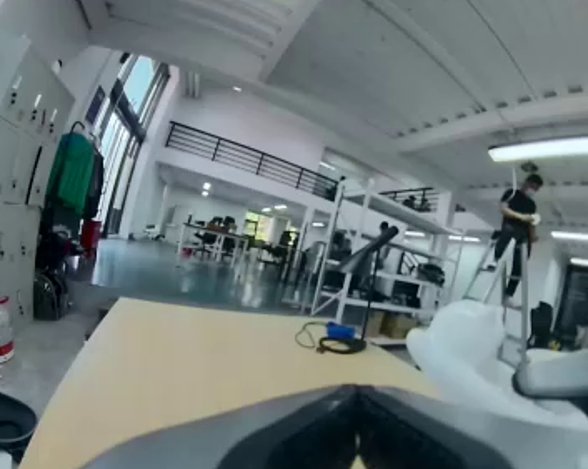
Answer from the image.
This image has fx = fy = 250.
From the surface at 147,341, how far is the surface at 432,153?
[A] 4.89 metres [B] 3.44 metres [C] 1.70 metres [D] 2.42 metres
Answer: [B] 3.44 metres
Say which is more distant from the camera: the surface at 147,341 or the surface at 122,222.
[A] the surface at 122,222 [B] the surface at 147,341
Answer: [A] the surface at 122,222
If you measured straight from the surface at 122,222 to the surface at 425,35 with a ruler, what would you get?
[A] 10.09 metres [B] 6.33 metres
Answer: [B] 6.33 metres
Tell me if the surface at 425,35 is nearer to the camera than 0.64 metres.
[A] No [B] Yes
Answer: [A] No
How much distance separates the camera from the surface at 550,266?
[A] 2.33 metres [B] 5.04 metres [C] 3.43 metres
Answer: [C] 3.43 metres
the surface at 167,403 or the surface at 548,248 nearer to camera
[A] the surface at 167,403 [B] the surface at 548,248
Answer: [A] the surface at 167,403
